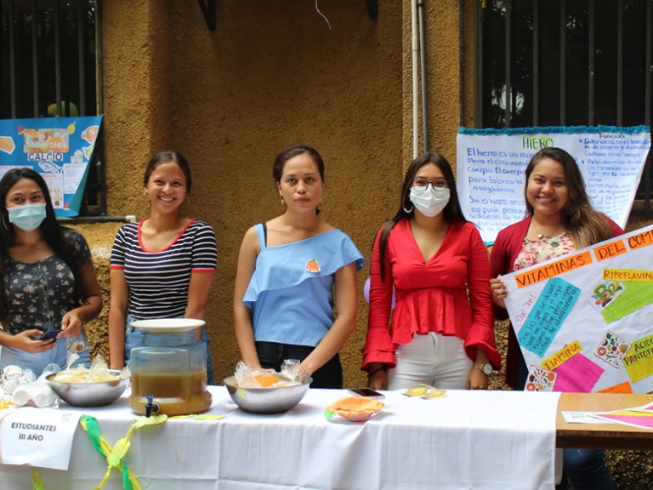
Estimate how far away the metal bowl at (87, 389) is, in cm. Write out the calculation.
Opposite edges: (48, 384), (129, 381)
Actual span ~ 29.5 cm
Span in the image = sqrt((129 - 48)**2 + (384 - 381)**2) = 81 px
Focal length ~ 790 px
Distance = focal length * actual span / span in the image = 790 * 29.5 / 81 = 287.7 cm
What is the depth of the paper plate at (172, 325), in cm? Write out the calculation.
Opposite edges: (133, 327), (205, 323)
Actual span ~ 24.7 cm
Span in the image = sqrt((205 - 133)**2 + (327 - 323)**2) = 72 px
Distance = focal length * actual span / span in the image = 790 * 24.7 / 72 = 271.0 cm
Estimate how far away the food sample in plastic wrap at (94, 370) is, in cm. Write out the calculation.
Opposite edges: (49, 378), (123, 373)
Actual span ~ 28.1 cm
Span in the image = sqrt((123 - 49)**2 + (378 - 373)**2) = 74 px
Distance = focal length * actual span / span in the image = 790 * 28.1 / 74 = 300.0 cm
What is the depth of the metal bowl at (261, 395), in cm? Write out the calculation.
Opposite edges: (227, 392), (310, 387)
Actual span ~ 28.6 cm
Span in the image = sqrt((310 - 227)**2 + (392 - 387)**2) = 83 px
Distance = focal length * actual span / span in the image = 790 * 28.6 / 83 = 272.2 cm
